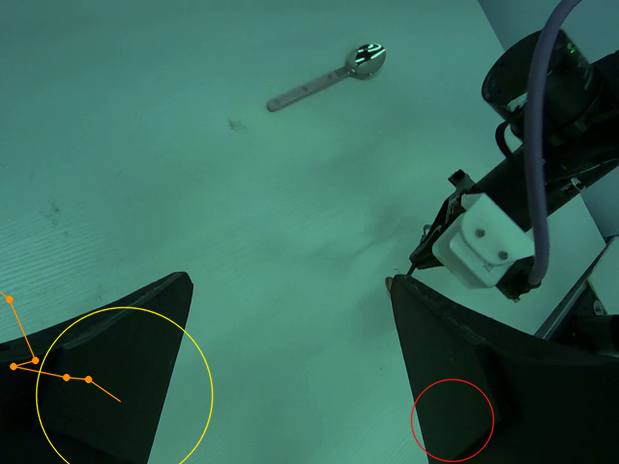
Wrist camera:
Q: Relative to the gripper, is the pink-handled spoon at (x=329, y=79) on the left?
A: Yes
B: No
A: B
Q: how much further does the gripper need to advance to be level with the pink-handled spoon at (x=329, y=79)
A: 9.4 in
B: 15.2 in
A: B
